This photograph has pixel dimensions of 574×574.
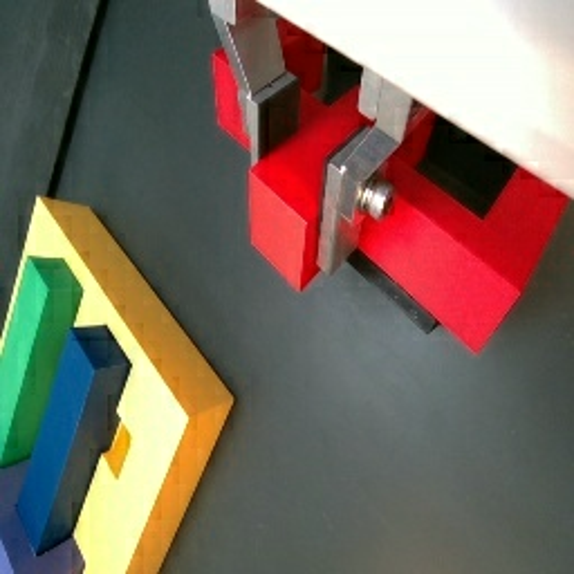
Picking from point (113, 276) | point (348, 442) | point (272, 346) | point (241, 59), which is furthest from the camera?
point (113, 276)

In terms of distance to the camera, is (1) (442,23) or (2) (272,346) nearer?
(1) (442,23)

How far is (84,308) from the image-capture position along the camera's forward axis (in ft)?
0.95

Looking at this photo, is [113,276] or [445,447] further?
[113,276]

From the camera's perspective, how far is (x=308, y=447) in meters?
0.25

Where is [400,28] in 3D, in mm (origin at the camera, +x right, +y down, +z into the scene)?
(23, -37, 66)

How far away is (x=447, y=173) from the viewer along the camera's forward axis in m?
0.20

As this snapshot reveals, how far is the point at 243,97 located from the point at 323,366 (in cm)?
14.6

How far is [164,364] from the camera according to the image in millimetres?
255

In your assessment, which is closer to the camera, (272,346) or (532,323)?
(532,323)

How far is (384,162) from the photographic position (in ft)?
0.41

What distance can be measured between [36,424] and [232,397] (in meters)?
0.19

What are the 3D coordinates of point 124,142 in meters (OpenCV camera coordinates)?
(-0.155, -0.110, 0.347)

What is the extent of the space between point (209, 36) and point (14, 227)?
292 mm

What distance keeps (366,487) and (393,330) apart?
79mm

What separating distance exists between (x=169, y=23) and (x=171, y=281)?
177mm

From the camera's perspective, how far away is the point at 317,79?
221 millimetres

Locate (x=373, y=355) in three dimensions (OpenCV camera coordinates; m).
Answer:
(0.060, 0.032, 0.225)

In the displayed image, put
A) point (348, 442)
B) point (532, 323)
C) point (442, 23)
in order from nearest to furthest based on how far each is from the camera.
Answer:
point (442, 23), point (532, 323), point (348, 442)

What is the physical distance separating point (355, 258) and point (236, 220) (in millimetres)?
124

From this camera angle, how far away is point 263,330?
0.27 meters

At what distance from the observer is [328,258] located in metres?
0.14

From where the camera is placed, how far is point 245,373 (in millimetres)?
274
